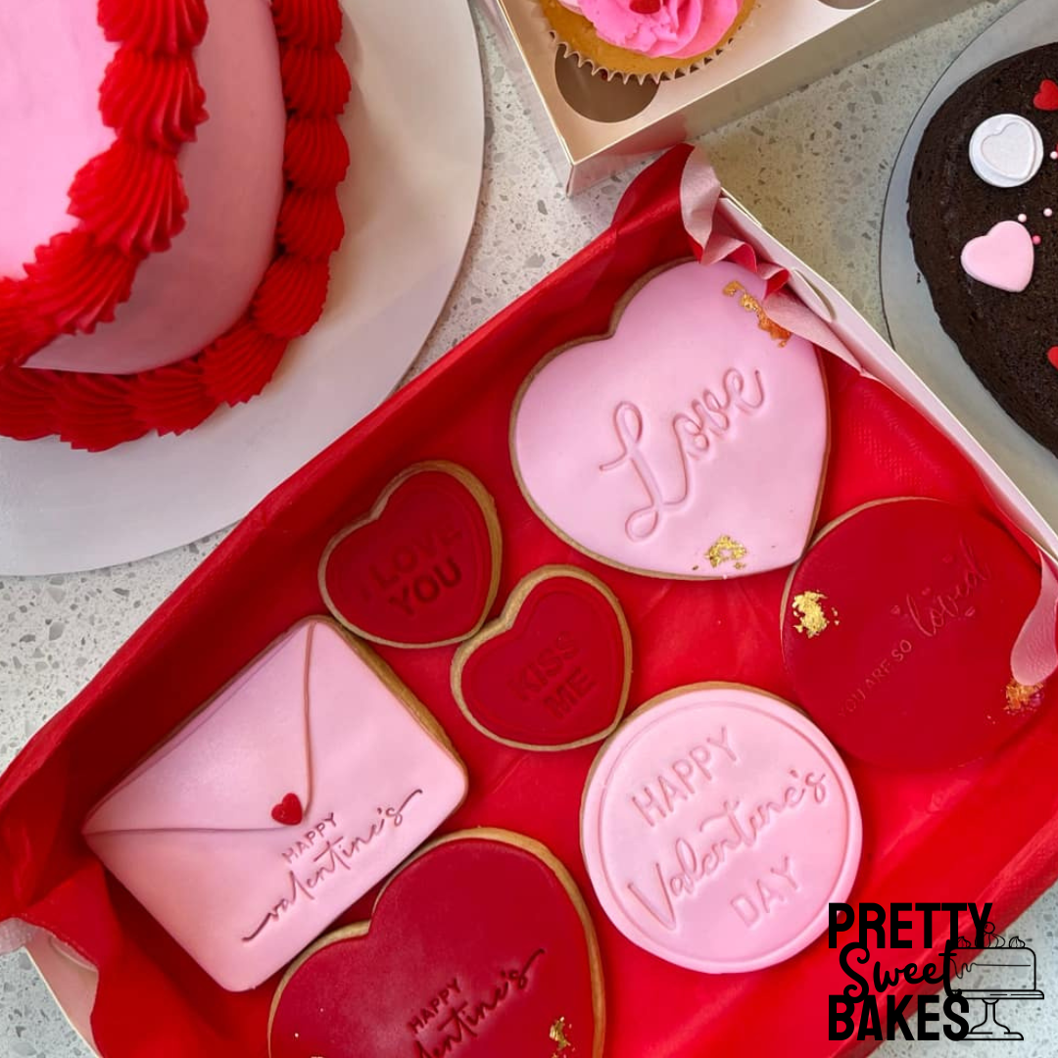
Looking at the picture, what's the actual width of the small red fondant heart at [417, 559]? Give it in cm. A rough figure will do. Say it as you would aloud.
five centimetres
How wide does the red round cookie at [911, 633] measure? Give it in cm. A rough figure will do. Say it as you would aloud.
seven centimetres
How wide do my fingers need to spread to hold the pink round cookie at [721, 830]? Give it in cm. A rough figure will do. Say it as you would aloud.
seven centimetres
